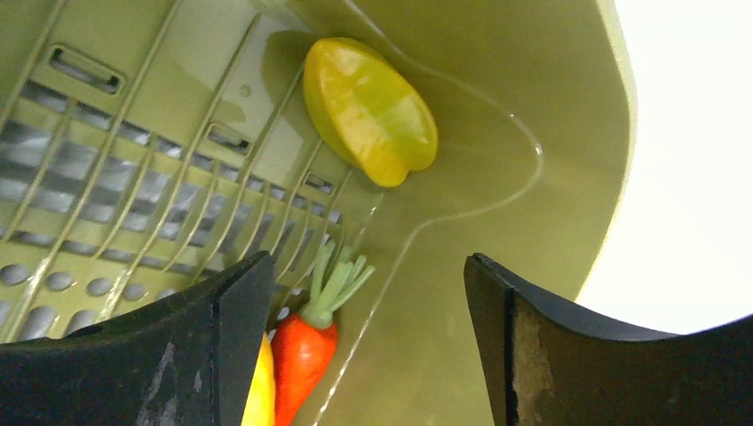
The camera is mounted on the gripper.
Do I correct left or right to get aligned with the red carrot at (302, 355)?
left
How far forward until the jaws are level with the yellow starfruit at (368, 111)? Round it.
8 centimeters
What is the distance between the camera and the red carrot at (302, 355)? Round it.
24 centimeters
